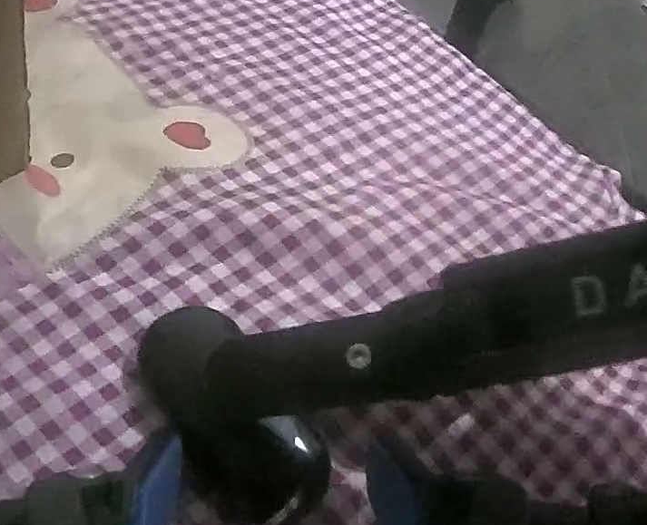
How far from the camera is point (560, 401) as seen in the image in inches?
8.42

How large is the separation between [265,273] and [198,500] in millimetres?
77

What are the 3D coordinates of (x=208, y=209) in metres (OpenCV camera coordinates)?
(-0.038, -0.017, 0.223)

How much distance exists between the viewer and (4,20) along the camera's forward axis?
16.7cm

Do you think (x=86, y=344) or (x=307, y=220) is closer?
(x=86, y=344)

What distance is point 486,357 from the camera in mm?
110

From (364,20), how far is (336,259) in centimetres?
16.0

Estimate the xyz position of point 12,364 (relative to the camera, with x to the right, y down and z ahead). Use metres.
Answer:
(-0.087, 0.029, 0.176)

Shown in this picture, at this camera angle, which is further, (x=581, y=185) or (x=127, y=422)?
(x=581, y=185)

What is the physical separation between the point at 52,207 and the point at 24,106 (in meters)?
0.035

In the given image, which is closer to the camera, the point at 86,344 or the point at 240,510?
the point at 240,510

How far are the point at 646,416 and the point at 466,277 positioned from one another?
5.91 inches

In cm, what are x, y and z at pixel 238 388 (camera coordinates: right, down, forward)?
(-1.9, 2.9, 15.3)

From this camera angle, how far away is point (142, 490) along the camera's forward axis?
0.102 meters

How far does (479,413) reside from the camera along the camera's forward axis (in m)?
0.204

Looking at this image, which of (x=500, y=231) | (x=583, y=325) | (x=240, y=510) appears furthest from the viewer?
(x=500, y=231)

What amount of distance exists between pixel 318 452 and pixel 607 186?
0.198 meters

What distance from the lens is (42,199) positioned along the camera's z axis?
0.212 metres

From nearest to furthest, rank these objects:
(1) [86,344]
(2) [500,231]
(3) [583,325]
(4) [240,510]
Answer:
(3) [583,325], (4) [240,510], (1) [86,344], (2) [500,231]

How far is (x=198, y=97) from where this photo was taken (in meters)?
0.262

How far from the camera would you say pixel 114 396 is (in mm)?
179

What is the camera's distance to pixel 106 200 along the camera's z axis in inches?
8.59

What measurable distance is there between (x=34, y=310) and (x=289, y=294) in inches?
3.11
